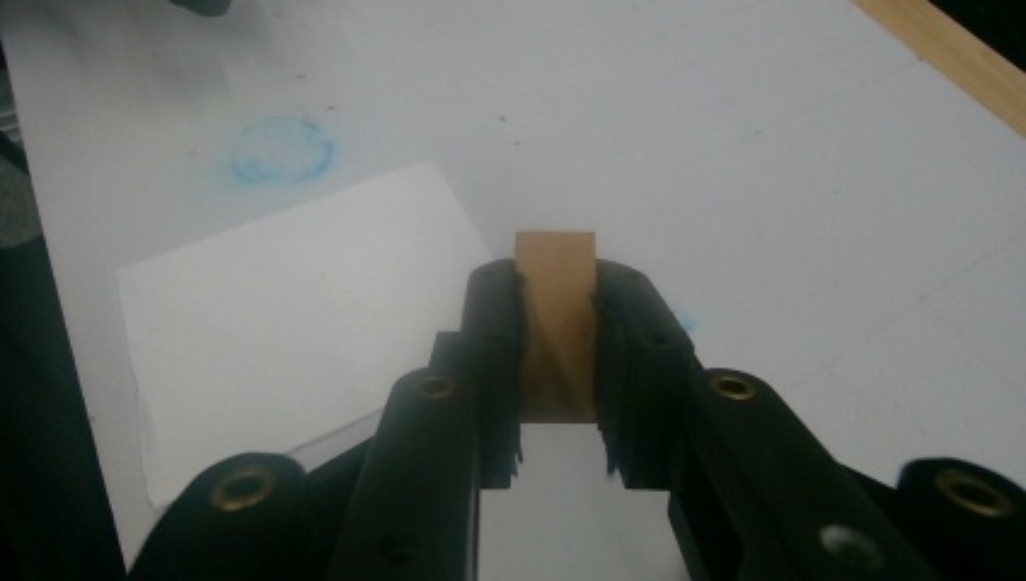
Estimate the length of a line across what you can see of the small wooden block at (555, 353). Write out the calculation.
Real span ≈ 3.8 cm
Edge pixels: (555, 231), (555, 422)
Apparent span = 422 - 231 = 191 px
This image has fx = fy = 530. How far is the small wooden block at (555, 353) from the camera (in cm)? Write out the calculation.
Depth = focal length · real span / apparent span = 530 · 3.8 / 191 = 10.5 cm
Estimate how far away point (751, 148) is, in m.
0.29
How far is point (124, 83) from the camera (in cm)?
26.6
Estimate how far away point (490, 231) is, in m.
0.25
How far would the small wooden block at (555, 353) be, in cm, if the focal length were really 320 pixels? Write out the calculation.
Depth = focal length · real span / apparent span = 320 · 3.8 / 191 = 6.4 cm
